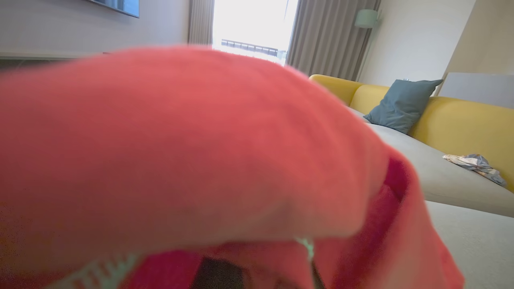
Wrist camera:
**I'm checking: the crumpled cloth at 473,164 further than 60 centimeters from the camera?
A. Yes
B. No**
A.

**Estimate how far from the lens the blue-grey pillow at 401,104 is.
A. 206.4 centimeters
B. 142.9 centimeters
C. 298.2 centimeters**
B.

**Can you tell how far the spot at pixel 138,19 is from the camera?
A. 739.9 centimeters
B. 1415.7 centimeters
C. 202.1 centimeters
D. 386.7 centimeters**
C.

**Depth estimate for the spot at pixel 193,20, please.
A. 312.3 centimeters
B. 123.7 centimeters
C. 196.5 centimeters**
A.

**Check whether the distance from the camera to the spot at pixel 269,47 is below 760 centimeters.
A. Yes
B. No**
A.

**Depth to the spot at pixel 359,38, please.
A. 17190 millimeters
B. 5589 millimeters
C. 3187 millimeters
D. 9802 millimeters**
C.

